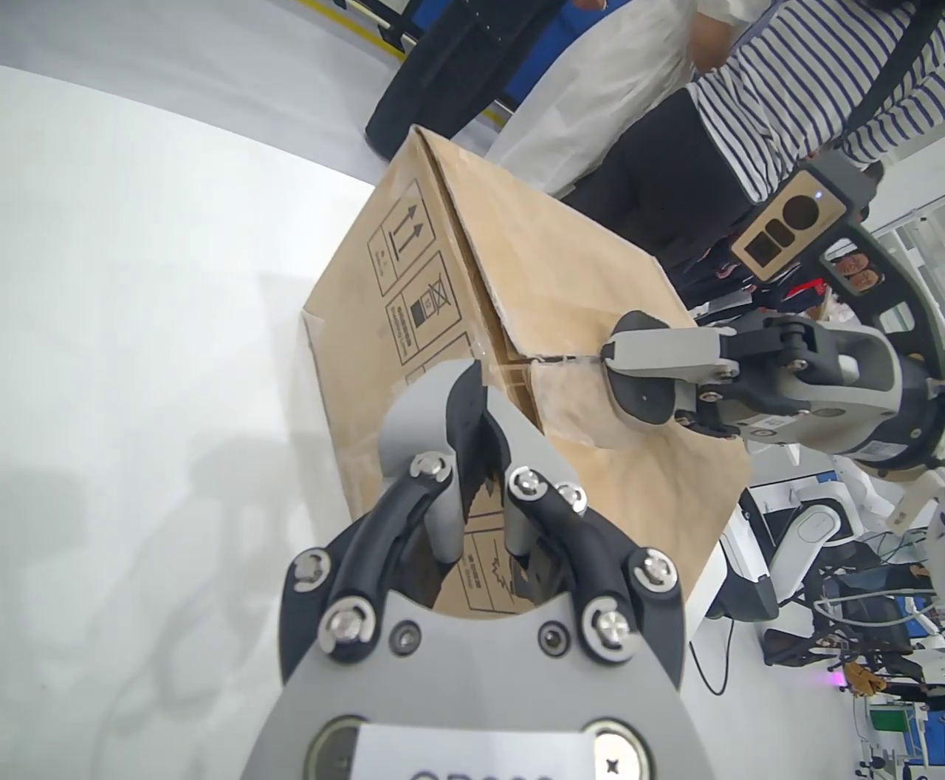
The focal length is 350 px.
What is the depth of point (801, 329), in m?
0.13
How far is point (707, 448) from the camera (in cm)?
23.5
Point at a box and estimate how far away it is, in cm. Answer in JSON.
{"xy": [458, 261], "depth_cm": 14.9}
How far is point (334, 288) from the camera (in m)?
0.22
